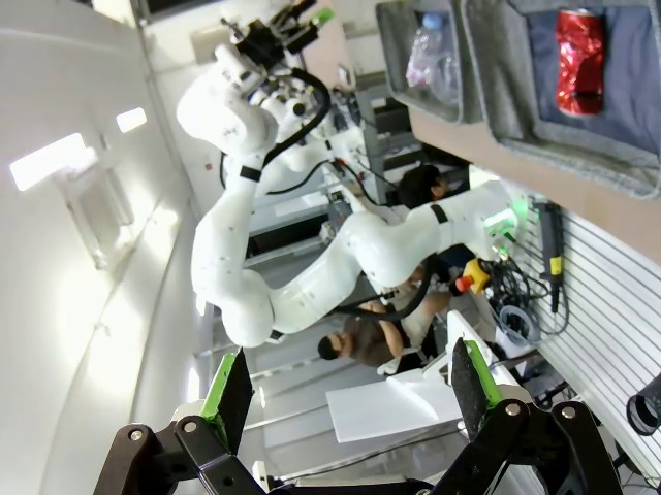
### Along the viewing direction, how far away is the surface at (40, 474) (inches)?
43.5 in

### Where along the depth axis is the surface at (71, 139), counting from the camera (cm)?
222.4 cm

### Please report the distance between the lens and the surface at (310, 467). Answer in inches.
112.5 in

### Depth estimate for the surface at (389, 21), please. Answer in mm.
679 mm

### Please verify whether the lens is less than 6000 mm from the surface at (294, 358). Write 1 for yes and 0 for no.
1

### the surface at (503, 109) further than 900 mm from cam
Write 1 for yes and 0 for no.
0

